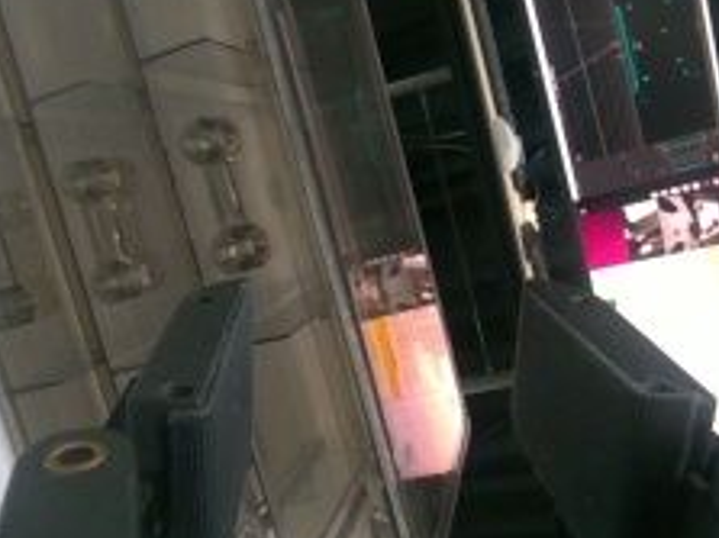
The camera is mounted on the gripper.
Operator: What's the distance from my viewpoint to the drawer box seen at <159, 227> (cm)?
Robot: 16.9
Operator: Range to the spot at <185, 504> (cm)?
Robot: 6.9
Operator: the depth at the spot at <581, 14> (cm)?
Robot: 149.9
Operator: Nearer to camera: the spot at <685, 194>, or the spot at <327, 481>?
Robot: spot at <327, 481>
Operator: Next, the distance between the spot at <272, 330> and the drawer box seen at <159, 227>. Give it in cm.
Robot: 3.8
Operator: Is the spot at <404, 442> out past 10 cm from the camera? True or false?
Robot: True
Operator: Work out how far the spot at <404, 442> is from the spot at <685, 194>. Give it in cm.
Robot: 144.9
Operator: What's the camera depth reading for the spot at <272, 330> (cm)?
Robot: 16.8
